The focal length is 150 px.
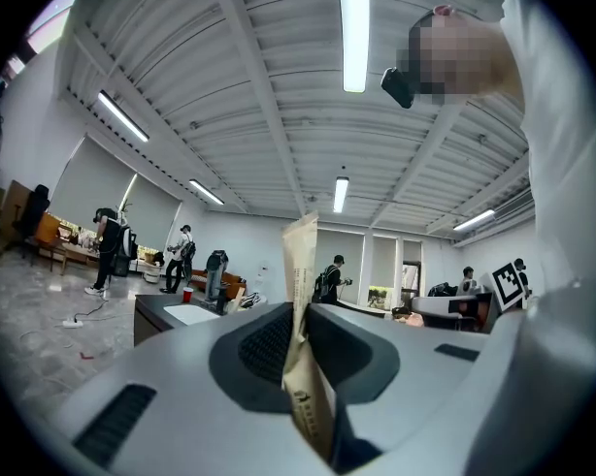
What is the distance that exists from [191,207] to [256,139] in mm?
3854

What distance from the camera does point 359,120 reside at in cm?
134.7

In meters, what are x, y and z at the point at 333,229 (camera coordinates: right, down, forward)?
(1.061, -0.261, 4.291)

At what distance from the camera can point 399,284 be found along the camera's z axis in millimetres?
3584

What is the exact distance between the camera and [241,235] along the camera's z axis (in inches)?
178.59

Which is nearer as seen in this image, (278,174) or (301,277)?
(301,277)

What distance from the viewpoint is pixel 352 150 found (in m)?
1.818

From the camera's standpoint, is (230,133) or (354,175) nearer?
(230,133)

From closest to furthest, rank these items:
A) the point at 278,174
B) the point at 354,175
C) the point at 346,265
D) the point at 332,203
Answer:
the point at 354,175
the point at 278,174
the point at 332,203
the point at 346,265

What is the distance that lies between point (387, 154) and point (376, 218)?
6.604 feet

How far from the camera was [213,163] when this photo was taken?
255.5cm

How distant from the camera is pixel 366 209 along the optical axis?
11.377 ft

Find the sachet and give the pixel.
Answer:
(301,308)

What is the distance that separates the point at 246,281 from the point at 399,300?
14.539ft

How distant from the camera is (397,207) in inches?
118.49

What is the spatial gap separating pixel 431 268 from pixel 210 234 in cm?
729.4

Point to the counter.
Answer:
(162, 306)

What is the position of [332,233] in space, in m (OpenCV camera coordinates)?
(1.028, -0.144, 4.284)

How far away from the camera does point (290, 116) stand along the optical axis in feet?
4.866
